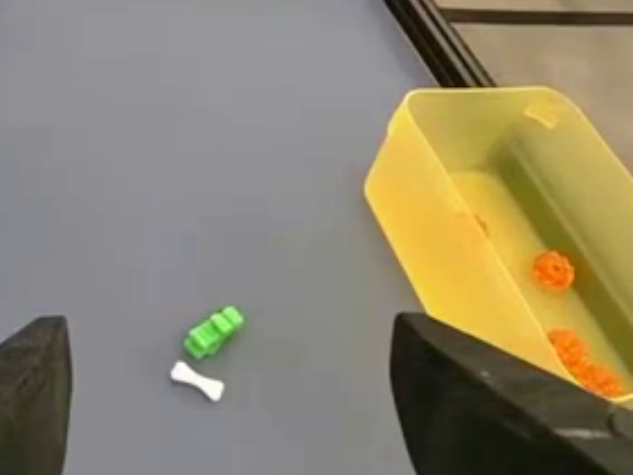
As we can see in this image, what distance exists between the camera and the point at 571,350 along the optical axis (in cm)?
43.8

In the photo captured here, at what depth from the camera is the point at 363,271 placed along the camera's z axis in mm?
423

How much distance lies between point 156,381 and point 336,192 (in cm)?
17.6

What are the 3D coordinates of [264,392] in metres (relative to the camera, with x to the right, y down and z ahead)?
(-0.026, 0.073, 0.349)

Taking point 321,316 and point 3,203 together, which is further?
point 321,316

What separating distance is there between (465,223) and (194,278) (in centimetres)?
13.6

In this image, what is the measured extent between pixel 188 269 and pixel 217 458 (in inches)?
3.90

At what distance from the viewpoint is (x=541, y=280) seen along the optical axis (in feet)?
1.534

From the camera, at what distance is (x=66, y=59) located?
42.5 centimetres

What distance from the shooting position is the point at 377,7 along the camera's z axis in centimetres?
59.4

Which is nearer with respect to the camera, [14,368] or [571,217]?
[14,368]

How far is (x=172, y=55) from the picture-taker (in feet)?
1.533

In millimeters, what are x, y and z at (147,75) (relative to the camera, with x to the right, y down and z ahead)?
(-105, -102, 446)

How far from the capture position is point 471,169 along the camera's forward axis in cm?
50.9

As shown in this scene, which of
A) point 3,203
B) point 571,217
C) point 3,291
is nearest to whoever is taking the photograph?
point 3,291

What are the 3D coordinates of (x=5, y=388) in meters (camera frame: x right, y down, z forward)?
(-0.034, 0.017, 0.075)

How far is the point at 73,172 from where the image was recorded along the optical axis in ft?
1.237

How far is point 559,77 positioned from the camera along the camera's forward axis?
240.1cm

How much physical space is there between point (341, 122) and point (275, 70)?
0.057m

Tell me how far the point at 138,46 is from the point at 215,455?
0.269m

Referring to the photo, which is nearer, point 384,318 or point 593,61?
point 384,318

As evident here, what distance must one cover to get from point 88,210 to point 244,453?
5.71 inches

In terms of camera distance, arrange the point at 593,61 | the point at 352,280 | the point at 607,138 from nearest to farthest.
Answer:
the point at 352,280
the point at 607,138
the point at 593,61
